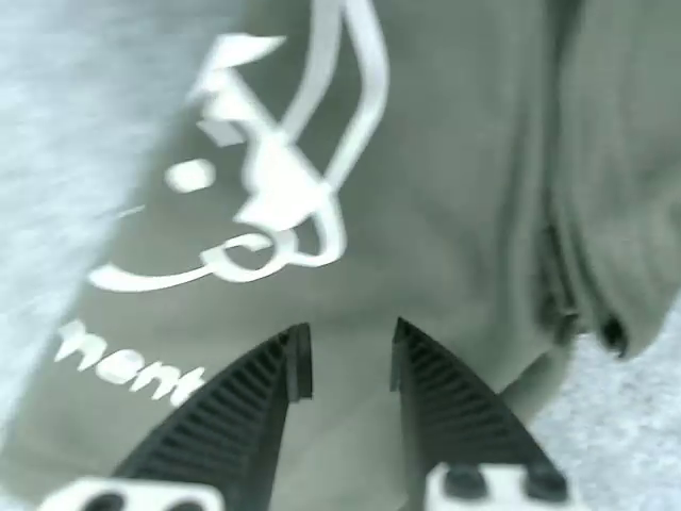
Determine whether the spot at <150, 136> is located at a distance greater than 21 centimeters from the camera.
=> no
Determine whether the spot at <229, 143> is located at a distance greater than 20 centimeters from the camera.
=> no
Determine whether the spot at <501, 267> is located at a distance greater than 10 centimeters from the camera.
=> yes
Determine whether the spot at <563, 113> is located at a distance greater than 7.8 centimeters from the camera.
=> yes
Determine whether the spot at <524, 120> is located at a distance greater than 6 centimeters from the camera.
=> yes
Determine whether the spot at <330, 82> is located at a distance greater than 6.9 centimeters from the camera.
=> yes
